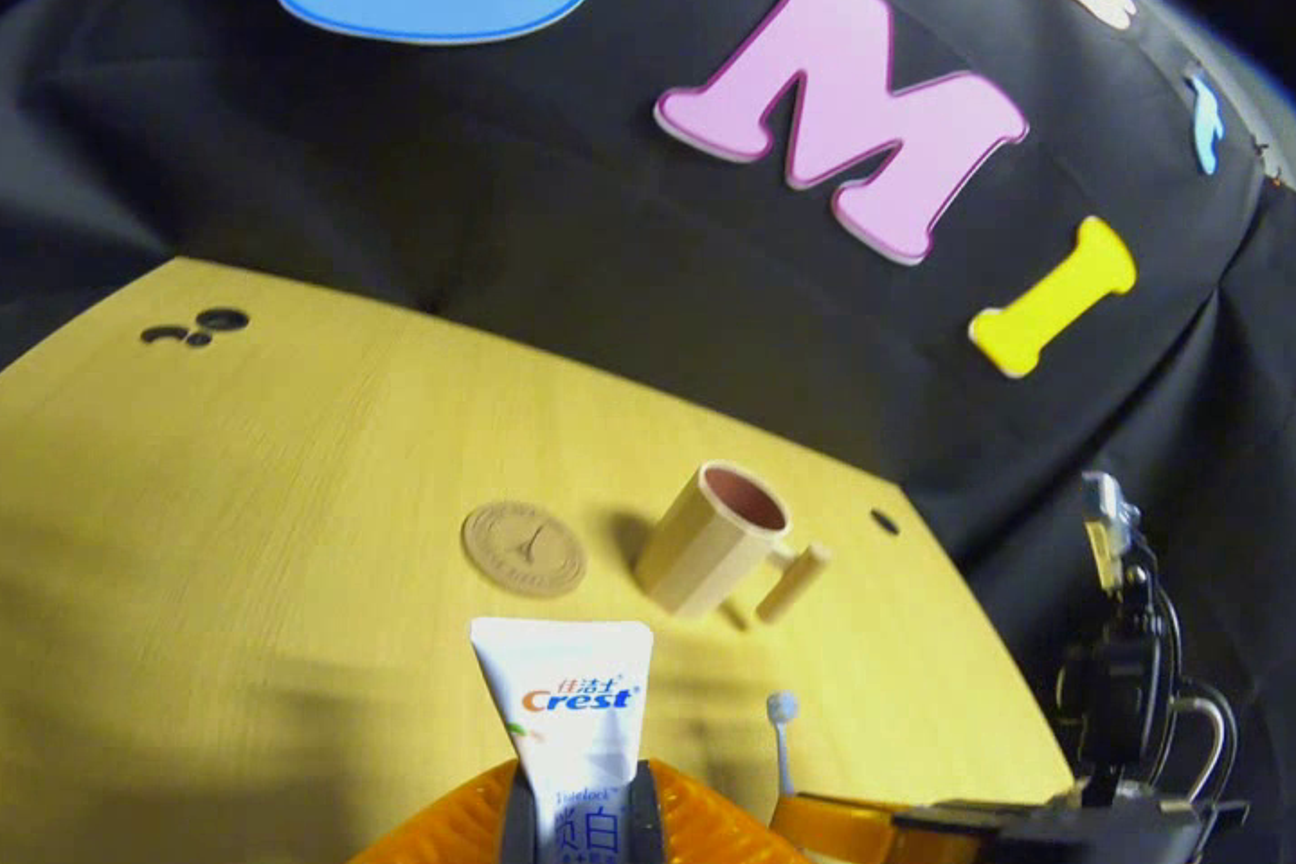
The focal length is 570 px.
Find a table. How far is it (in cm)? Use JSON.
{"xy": [161, 575], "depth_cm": 24.9}
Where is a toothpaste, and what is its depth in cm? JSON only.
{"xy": [573, 791], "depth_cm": 12.2}
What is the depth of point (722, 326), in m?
0.603
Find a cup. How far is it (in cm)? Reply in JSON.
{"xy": [715, 539], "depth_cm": 37.7}
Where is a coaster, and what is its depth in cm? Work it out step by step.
Position in the image: (524, 551)
Opposite edges: (465, 520), (583, 579)
Span in pixels = sqrt((583 - 465)^2 + (579 - 520)^2) = 132 px
Physical span ≈ 9.5 cm
Depth = focal length * physical span / span in pixels = 570 * 9.5 / 132 = 41.0 cm
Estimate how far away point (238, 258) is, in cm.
48.0
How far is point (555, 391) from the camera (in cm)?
60.8
